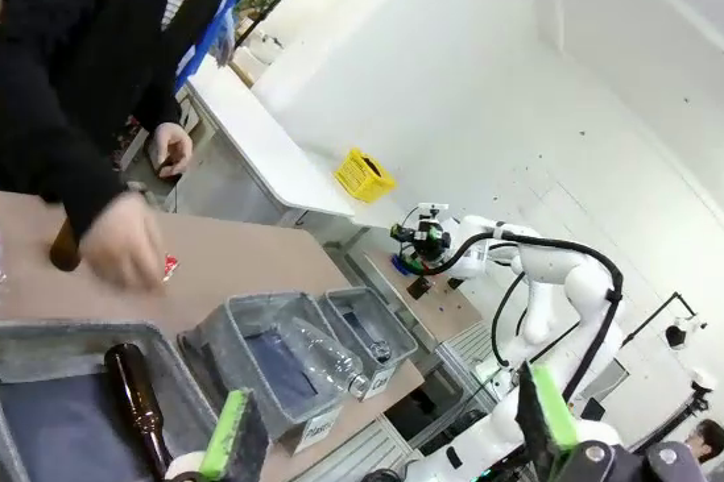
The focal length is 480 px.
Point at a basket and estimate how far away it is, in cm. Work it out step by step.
Position in the image: (360, 175)
Endpoints: (345, 160), (381, 195)
Span in the image = √((381 - 345)² + (195 - 160)²) = 50 px
True span ≈ 29.4 cm
Distance = focal length · true span / span in the image = 480 · 29.4 / 50 = 282.2 cm
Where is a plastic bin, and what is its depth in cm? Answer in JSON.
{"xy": [372, 324], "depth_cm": 129.5}
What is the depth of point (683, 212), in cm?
302.3
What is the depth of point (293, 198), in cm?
167.6
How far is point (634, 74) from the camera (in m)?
2.745
